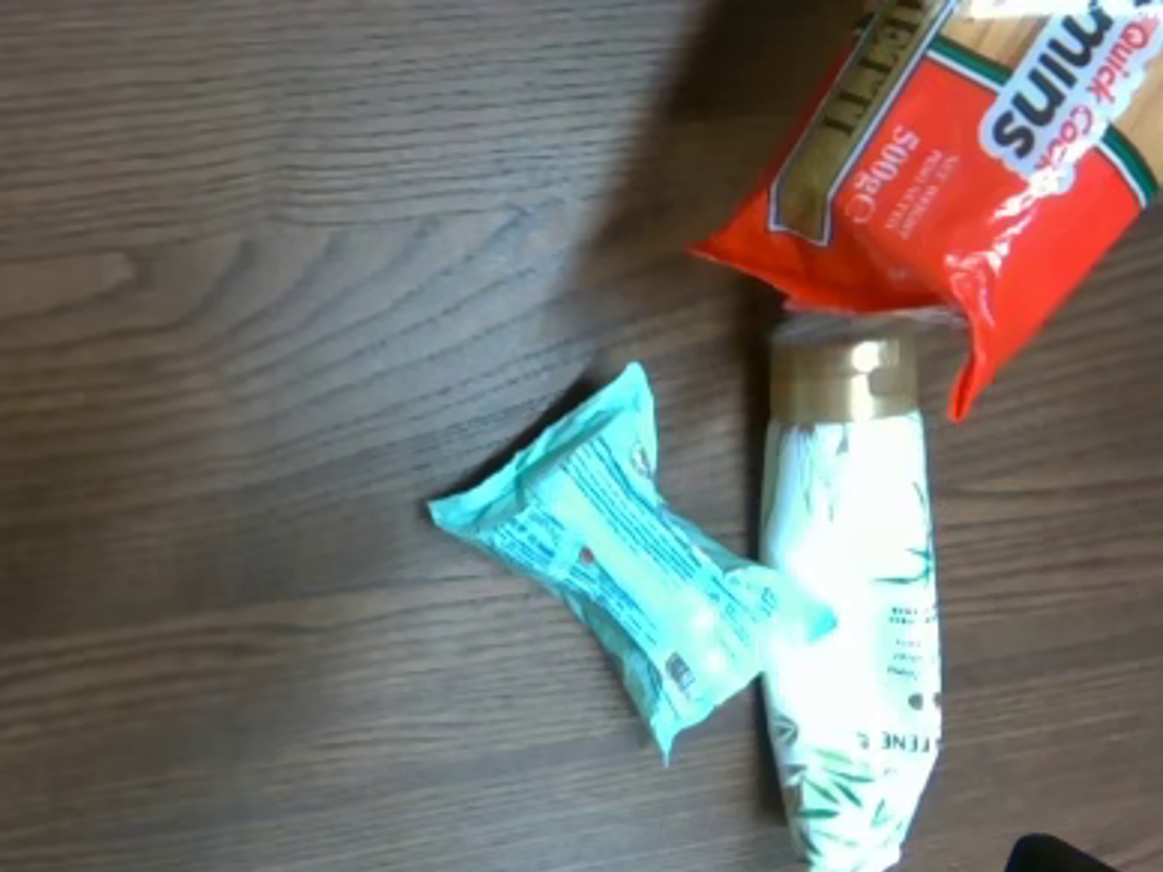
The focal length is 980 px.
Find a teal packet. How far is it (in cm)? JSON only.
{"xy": [690, 612], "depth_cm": 32.9}
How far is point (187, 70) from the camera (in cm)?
31.3
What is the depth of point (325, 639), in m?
0.35
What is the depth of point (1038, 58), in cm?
21.8
